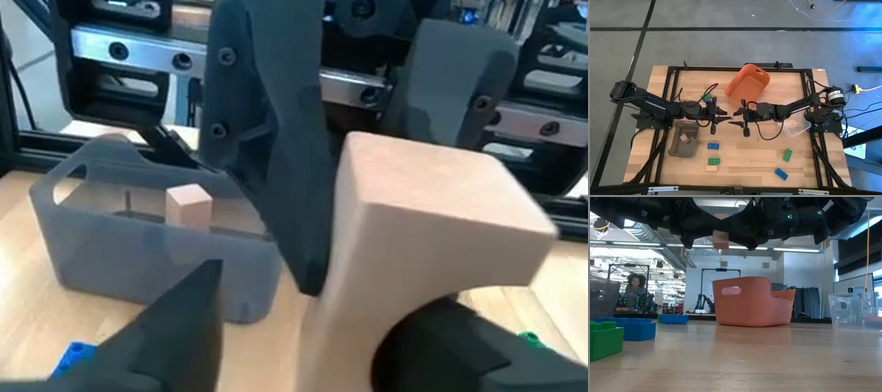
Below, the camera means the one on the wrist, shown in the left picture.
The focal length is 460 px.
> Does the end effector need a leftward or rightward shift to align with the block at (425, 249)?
Going by the photo, right.
